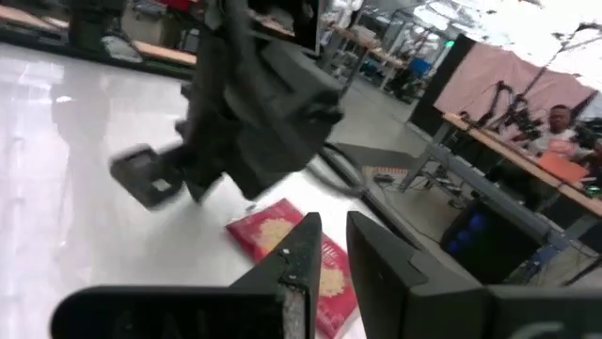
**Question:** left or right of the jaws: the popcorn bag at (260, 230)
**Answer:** Left

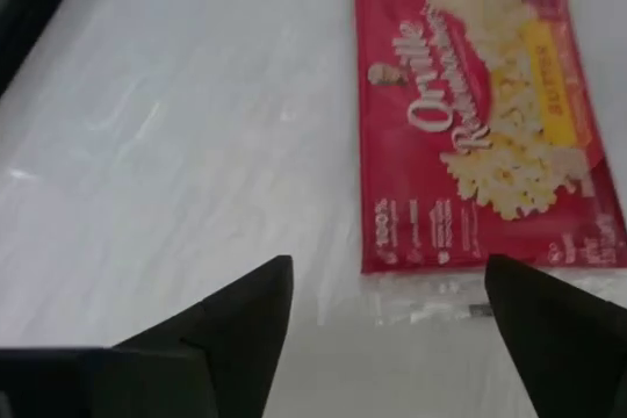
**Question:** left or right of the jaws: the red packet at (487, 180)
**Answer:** Right

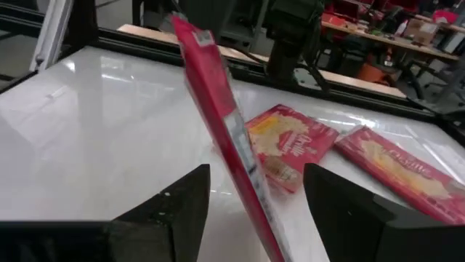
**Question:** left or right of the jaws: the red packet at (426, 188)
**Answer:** Right

